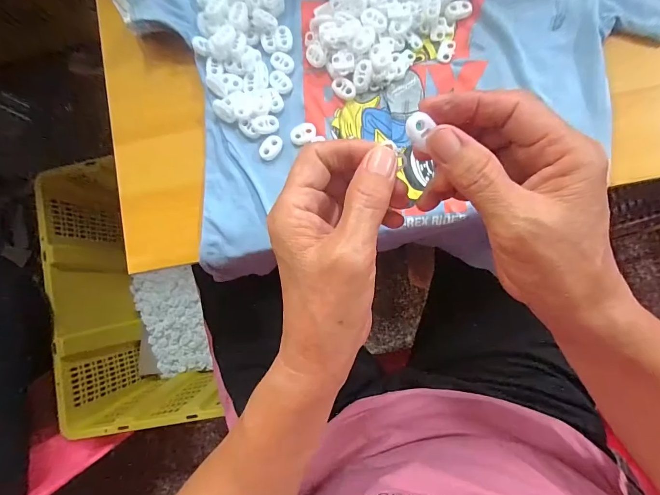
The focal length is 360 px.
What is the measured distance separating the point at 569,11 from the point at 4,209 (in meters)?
1.09

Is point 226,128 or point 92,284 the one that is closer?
point 226,128

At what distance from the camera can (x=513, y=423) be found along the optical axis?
327 millimetres

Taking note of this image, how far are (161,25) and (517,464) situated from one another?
0.46 m

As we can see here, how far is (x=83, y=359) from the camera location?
0.68m

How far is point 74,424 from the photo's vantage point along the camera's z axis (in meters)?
0.63

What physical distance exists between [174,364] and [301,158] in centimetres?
78.5

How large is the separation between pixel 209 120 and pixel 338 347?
0.784ft

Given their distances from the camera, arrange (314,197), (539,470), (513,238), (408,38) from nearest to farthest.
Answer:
1. (513,238)
2. (314,197)
3. (539,470)
4. (408,38)

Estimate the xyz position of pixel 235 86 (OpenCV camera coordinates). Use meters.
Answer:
(-0.083, -0.141, 0.319)

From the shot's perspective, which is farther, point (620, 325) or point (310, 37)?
point (310, 37)

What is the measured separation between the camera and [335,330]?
7.21 inches

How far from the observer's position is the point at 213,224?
313mm

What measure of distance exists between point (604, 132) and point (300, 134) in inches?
9.57

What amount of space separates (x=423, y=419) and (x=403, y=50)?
0.33 metres

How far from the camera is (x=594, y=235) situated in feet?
0.57

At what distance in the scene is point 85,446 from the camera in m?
0.62

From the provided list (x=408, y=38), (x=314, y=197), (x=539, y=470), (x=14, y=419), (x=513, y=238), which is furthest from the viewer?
(x=14, y=419)

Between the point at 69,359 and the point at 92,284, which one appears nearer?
the point at 69,359

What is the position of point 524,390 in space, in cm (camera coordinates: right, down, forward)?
(20.0, 14.7, 37.3)

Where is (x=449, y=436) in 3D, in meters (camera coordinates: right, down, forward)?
(0.101, 0.161, 0.308)

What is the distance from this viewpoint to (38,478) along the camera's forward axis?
0.56m

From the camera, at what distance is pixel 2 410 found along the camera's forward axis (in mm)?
624
